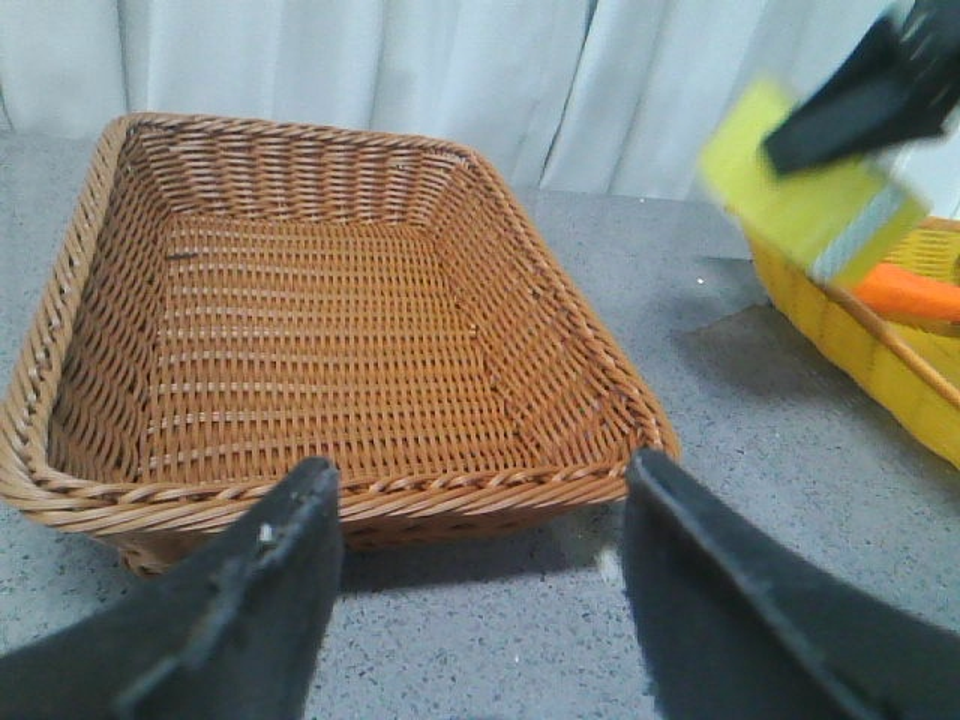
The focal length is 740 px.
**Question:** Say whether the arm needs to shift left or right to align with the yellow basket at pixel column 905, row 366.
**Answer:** Right

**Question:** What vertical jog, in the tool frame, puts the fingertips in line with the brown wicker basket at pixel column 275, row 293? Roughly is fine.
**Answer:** Down by 0.06 m

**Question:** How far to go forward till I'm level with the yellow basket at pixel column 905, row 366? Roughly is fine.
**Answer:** Approx. 0.29 m

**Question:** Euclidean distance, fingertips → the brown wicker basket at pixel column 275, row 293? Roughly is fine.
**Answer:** Approx. 0.33 m

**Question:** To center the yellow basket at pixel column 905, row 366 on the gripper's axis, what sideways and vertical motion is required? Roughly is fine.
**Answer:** Right by 0.24 m, down by 0.09 m

